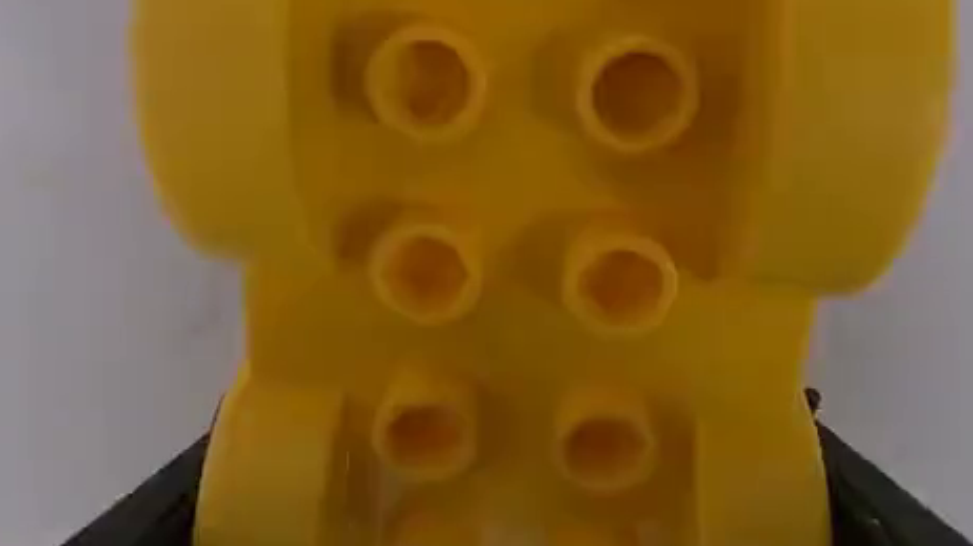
| Up/down (gripper camera) from the gripper axis to the yellow wheeled block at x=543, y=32 | up |
